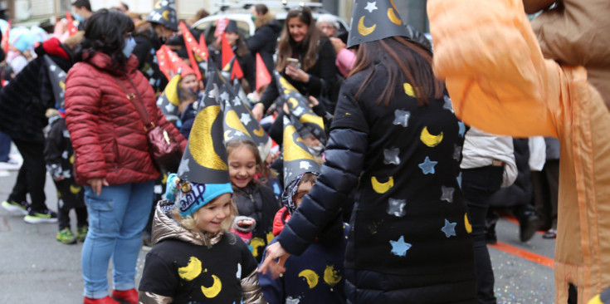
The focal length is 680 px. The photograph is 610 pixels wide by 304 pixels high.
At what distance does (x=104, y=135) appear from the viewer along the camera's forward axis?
4.43m

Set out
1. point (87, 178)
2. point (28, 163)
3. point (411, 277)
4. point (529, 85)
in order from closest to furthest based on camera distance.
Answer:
point (529, 85) < point (411, 277) < point (87, 178) < point (28, 163)

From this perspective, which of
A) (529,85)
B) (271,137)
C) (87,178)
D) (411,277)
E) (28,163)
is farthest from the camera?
(28,163)

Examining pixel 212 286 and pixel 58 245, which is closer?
pixel 212 286

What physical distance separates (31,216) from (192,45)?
258 cm

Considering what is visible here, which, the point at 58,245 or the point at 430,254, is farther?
the point at 58,245

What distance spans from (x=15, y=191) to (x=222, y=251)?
18.8 ft

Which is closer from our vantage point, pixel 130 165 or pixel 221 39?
pixel 130 165

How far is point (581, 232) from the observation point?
6.03ft

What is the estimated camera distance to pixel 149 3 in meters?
23.7

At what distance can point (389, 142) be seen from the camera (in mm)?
2832

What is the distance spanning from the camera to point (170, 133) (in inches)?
189

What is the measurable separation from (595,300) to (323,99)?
4.62 meters

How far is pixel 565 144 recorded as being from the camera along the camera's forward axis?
5.93 feet

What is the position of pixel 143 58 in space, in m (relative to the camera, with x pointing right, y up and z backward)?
(-1.73, 1.01, -7.33)

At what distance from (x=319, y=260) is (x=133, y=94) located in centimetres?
202

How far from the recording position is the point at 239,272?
303cm

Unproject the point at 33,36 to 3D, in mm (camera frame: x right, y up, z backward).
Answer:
(-3843, 1639, -9633)

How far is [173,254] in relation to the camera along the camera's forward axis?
285cm

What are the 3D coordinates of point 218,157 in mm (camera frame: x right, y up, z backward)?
(-386, -24, -3043)

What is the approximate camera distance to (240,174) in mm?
3781

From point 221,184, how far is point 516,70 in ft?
5.78

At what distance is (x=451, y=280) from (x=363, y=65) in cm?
99
